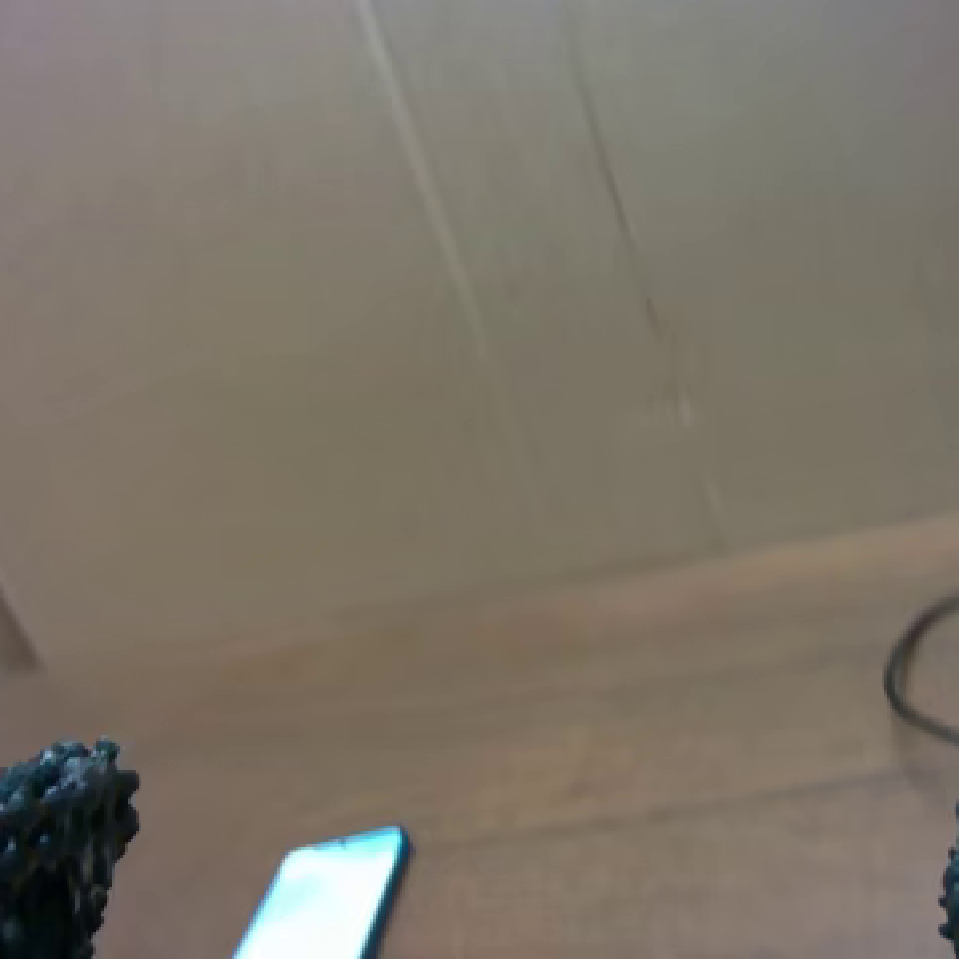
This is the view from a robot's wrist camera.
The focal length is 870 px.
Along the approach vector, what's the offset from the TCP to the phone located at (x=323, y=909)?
226 mm.
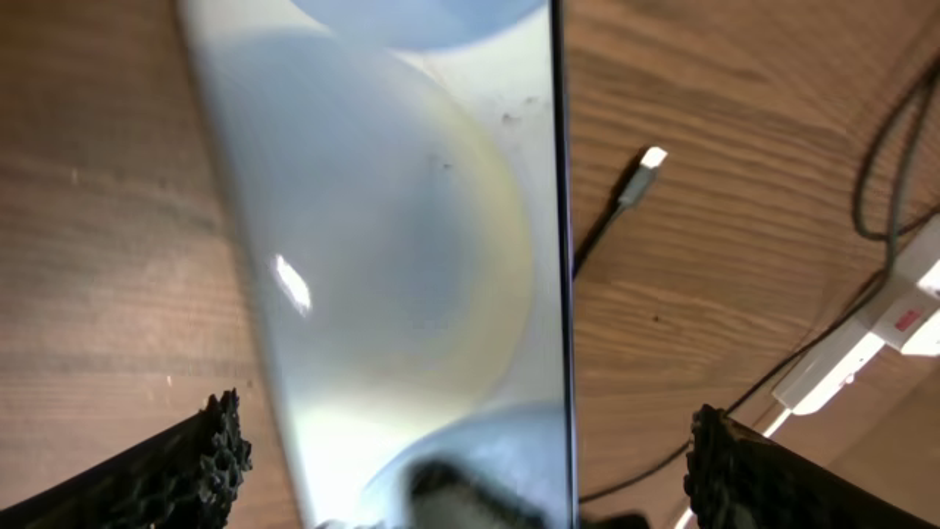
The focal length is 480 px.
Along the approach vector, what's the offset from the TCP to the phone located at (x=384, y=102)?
95 mm.
